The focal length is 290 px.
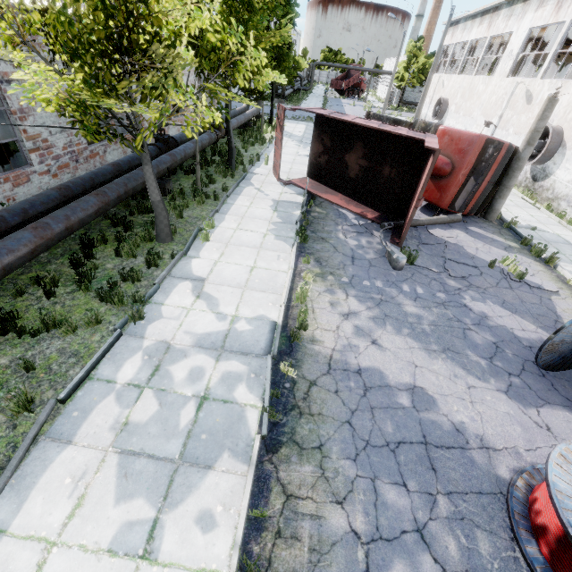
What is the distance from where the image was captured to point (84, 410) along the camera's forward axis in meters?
4.42

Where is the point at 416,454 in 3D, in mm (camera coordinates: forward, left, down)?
(4430, -2014, 2609)

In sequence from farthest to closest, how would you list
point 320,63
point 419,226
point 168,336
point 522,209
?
1. point 320,63
2. point 522,209
3. point 419,226
4. point 168,336

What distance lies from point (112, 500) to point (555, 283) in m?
12.3

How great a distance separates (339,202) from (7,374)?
1129cm

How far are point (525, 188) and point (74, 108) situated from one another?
21.6 meters

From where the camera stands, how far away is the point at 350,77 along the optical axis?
6175 cm

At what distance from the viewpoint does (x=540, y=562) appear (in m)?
3.52

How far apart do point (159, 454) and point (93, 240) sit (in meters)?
6.19

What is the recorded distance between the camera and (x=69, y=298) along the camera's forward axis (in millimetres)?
6266

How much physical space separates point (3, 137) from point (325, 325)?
1728cm

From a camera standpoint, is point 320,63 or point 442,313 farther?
point 320,63

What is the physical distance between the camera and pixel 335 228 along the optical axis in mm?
10430

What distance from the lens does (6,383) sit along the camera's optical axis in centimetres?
462

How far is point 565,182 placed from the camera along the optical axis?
14.2 m

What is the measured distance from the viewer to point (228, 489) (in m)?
3.82

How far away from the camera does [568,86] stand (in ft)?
49.0

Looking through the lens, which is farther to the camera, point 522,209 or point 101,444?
point 522,209

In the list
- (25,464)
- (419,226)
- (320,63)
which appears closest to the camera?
(25,464)

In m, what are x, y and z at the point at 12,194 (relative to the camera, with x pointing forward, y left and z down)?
(8.54, 8.15, -2.74)

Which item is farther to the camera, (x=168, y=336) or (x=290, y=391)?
(x=168, y=336)

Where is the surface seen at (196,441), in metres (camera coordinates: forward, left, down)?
(4.25, 1.33, 2.30)

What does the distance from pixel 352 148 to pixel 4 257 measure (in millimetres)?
11784
